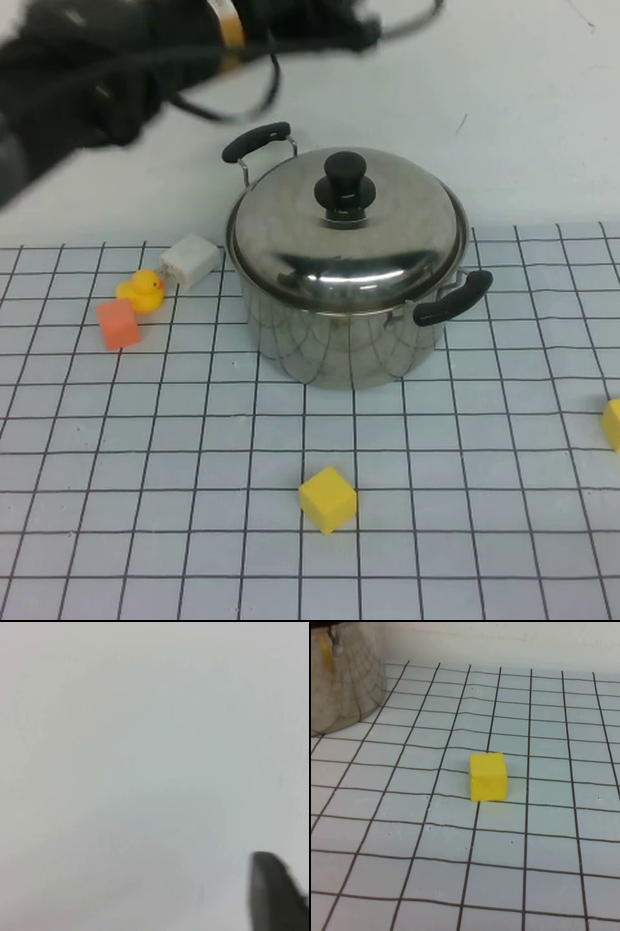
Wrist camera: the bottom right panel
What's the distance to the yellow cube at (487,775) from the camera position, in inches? 16 in
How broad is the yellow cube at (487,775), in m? 0.04 m
